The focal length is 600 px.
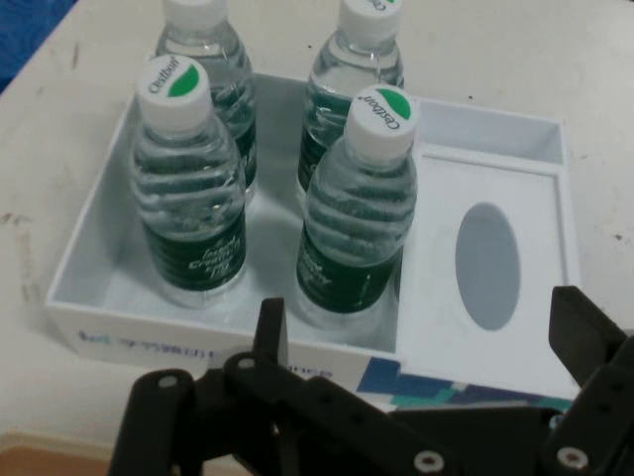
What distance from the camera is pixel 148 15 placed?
56.3 cm

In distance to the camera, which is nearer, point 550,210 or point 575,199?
point 550,210

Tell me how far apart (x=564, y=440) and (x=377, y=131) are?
0.593 feet

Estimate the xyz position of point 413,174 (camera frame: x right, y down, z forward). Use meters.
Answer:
(0.048, -0.032, 0.300)

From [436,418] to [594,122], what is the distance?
502mm

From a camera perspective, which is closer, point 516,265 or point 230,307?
point 516,265

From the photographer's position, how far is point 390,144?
0.26m

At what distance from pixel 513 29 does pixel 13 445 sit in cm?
55.4

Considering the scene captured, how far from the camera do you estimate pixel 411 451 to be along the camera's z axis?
95 millimetres

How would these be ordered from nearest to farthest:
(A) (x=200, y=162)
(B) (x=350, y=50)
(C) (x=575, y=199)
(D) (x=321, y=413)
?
(D) (x=321, y=413), (A) (x=200, y=162), (B) (x=350, y=50), (C) (x=575, y=199)

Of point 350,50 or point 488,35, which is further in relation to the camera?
point 488,35

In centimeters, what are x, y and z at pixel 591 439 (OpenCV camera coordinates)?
(4.4, 3.3, 9.7)

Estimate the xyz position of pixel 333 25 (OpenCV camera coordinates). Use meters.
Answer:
(0.015, -0.205, 0.583)

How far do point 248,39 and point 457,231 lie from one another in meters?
0.30

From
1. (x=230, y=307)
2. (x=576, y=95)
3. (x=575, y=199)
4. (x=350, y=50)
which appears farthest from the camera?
(x=576, y=95)

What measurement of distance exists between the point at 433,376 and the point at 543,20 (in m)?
0.44

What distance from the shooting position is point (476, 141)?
449 millimetres

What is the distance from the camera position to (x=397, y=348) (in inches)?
12.95

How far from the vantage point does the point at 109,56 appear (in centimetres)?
53.1

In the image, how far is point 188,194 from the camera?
0.997 feet

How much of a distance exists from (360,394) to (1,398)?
0.725 ft

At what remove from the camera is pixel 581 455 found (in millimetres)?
93

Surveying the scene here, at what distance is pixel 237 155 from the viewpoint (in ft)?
1.05
